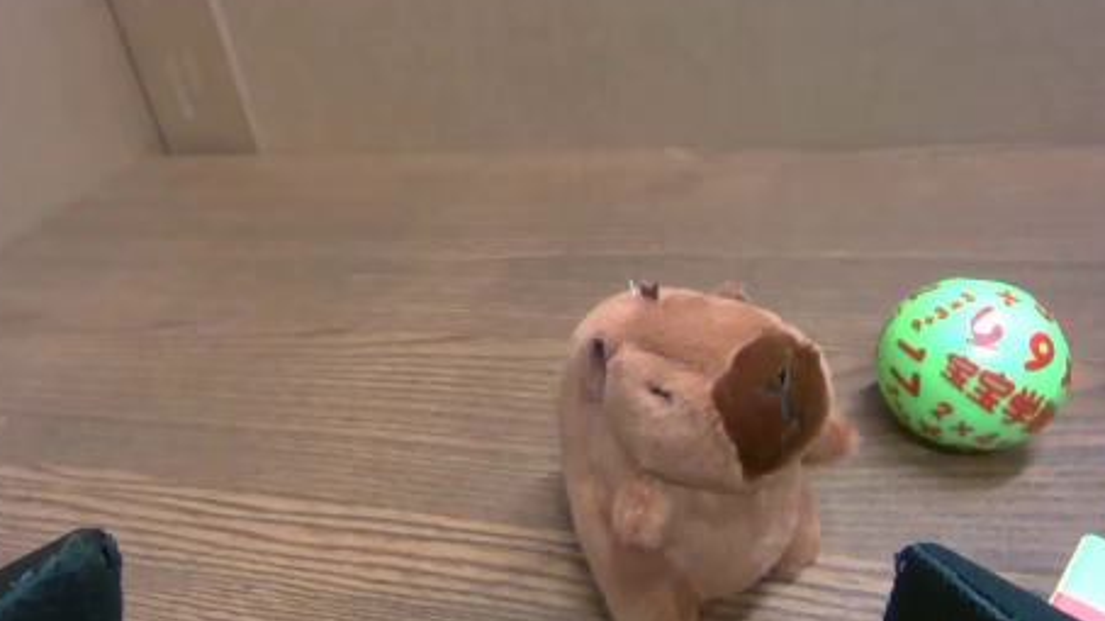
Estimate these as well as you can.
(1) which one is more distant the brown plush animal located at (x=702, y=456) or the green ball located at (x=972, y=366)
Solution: The green ball
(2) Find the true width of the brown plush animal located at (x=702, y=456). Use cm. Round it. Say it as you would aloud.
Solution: Nine centimetres
